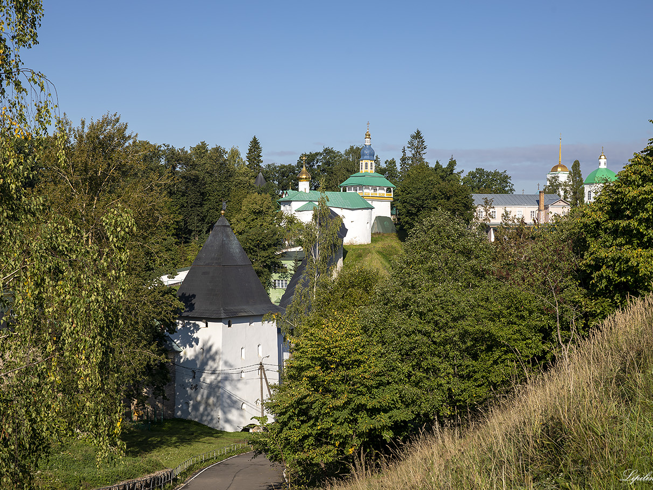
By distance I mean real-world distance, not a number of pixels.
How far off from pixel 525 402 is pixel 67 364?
23.1 feet

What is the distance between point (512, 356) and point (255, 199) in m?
48.8

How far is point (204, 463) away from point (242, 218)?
4233cm

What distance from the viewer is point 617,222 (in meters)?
22.3

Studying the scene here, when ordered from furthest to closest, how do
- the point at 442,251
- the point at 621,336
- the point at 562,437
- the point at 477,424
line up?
the point at 442,251 > the point at 477,424 > the point at 621,336 > the point at 562,437

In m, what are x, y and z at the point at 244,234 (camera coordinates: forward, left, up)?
(54.42, 7.89, 0.98)

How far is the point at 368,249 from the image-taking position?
7132 cm

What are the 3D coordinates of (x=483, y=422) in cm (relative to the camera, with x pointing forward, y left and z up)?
(902, -253, -286)

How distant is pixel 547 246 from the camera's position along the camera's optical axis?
28.7m

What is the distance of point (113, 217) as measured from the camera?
10.0 meters

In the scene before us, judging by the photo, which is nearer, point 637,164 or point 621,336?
point 621,336

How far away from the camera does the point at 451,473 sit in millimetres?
6082

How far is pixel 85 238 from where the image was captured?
976 centimetres

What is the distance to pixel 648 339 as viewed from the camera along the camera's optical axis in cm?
761

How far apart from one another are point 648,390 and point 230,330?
94.6ft

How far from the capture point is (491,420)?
756 cm

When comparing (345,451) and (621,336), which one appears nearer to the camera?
(621,336)

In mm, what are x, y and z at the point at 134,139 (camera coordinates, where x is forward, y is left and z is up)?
(23981, 8095, 4459)

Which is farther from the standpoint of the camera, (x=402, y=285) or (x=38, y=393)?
(x=402, y=285)

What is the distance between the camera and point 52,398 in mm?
8498

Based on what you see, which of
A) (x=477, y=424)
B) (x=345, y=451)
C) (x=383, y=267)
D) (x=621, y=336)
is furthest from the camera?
(x=383, y=267)

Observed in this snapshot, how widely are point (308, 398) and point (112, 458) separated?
875 centimetres

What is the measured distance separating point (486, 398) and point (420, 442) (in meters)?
13.2
